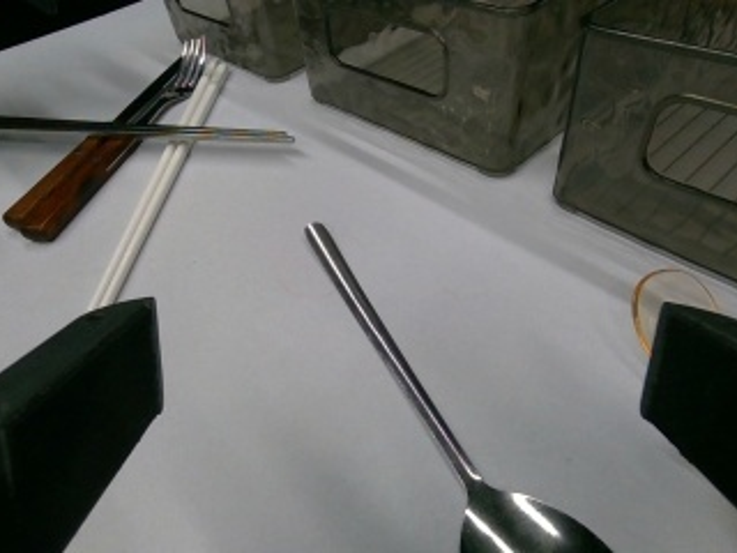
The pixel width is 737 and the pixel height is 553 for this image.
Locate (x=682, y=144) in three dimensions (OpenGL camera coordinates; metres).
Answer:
(0.148, 0.063, -0.241)

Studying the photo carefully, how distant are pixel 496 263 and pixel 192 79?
0.893 ft

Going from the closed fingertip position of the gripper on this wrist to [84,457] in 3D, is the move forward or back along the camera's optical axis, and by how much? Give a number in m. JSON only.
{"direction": "back", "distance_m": 0.044}

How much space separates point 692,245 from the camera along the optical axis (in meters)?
0.188

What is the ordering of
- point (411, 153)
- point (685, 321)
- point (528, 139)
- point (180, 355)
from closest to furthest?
point (685, 321), point (180, 355), point (528, 139), point (411, 153)

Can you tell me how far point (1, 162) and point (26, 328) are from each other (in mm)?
170

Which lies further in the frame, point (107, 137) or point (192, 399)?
point (107, 137)

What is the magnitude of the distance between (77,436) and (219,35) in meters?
0.362

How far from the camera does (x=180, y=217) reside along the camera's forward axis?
0.251m

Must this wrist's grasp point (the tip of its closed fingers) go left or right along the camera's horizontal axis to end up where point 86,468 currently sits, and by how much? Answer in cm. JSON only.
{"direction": "left", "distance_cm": 4.5}

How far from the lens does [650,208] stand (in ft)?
0.630

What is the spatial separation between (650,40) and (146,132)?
0.264m

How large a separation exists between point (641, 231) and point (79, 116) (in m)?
0.360

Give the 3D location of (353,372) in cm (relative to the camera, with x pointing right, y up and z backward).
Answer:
(-0.5, -3.4, -17.7)

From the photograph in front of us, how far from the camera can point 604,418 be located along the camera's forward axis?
0.511 ft

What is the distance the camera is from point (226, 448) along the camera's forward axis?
162mm

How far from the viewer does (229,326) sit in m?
0.198

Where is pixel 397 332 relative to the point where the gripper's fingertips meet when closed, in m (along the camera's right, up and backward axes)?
(0.006, -0.014, -0.074)

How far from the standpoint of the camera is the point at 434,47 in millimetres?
226

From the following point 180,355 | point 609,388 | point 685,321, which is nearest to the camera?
point 685,321

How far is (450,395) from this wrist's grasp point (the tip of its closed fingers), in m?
0.067

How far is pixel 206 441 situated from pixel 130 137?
0.216m

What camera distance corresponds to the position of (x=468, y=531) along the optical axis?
138 mm

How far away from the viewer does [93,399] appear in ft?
0.231

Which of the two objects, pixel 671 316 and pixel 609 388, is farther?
pixel 609 388

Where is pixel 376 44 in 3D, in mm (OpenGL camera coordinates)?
(4, 115, -248)

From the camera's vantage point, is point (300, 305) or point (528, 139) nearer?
point (300, 305)
